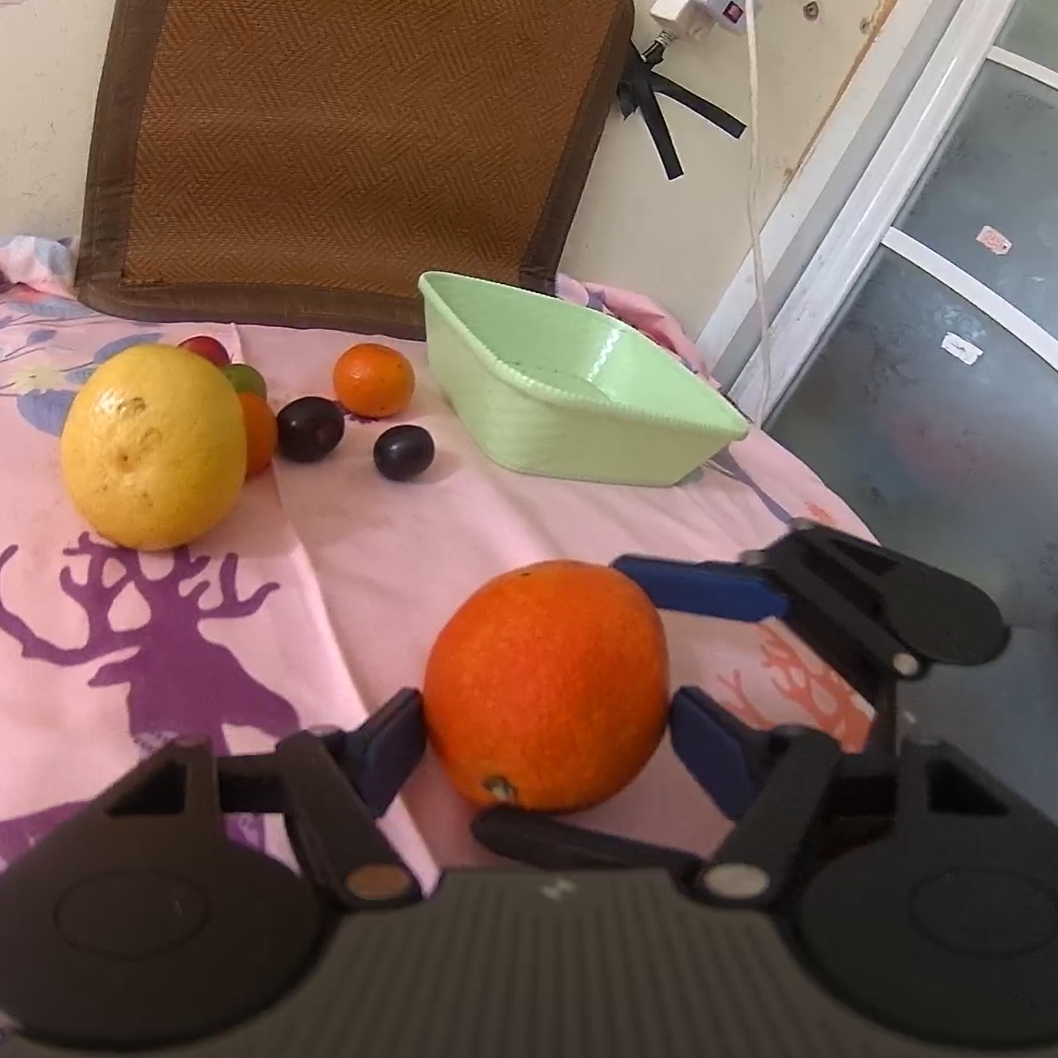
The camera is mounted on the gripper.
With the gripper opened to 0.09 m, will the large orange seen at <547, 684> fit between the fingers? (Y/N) Y
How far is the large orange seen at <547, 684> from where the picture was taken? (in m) Approximately 0.122 m.
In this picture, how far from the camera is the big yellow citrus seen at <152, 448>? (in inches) 5.5 in or so.
